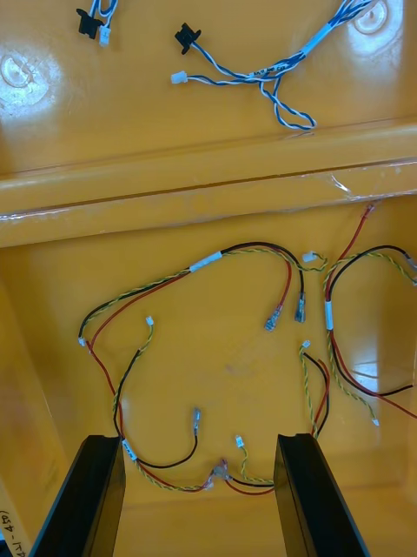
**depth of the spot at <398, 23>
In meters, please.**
I'd estimate 0.193 m.

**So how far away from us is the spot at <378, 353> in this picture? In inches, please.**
10.4 in, roughly.

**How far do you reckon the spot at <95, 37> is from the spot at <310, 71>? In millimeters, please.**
Estimated: 127 mm.

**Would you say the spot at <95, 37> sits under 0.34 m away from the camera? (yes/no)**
Yes.

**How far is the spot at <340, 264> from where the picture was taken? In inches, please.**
The depth is 9.4 in.

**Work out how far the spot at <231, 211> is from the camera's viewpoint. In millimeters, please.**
It's 165 mm away.

